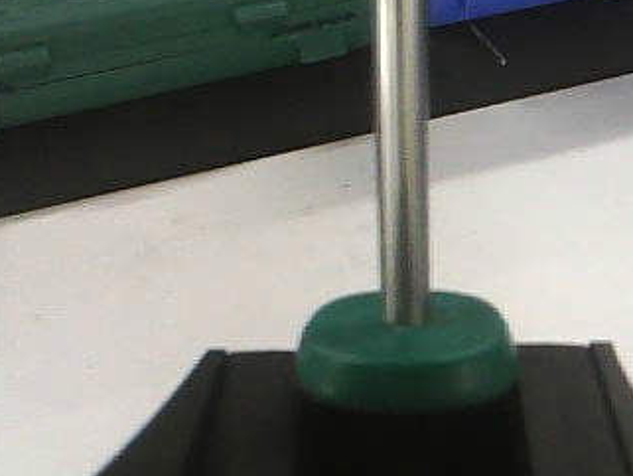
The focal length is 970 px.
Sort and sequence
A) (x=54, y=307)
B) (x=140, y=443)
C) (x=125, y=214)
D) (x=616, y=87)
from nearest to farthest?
1. (x=140, y=443)
2. (x=54, y=307)
3. (x=125, y=214)
4. (x=616, y=87)

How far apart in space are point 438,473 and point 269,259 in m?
0.538

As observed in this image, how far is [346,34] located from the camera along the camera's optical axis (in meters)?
0.688

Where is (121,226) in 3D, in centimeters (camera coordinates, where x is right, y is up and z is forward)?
(-12.7, 0.9, 65.4)

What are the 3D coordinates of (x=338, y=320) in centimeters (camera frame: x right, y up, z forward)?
(0.2, -0.9, 10.5)

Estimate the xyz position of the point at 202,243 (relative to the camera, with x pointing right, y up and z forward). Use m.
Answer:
(-0.074, -0.003, 0.643)

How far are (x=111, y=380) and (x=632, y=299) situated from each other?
1.055 feet

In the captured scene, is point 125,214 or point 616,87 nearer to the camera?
point 125,214

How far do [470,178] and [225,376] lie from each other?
1.939 feet

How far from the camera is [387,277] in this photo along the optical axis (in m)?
0.103

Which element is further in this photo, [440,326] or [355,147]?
[355,147]

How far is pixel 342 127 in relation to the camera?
0.703 m

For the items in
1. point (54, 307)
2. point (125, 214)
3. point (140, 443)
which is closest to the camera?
point (140, 443)

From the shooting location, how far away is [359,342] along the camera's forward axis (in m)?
0.101

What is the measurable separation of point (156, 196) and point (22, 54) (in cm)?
12.6

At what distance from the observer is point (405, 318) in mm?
103

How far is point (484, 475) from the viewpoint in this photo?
9.8 cm

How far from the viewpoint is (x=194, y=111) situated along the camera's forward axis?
68.0 cm

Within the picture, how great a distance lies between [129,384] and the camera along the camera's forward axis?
57.6 centimetres

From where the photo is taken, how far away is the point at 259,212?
66.1 cm

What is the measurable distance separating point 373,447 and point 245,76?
24.20 inches

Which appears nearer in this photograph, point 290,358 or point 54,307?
point 290,358

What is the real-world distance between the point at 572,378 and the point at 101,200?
23.44 inches
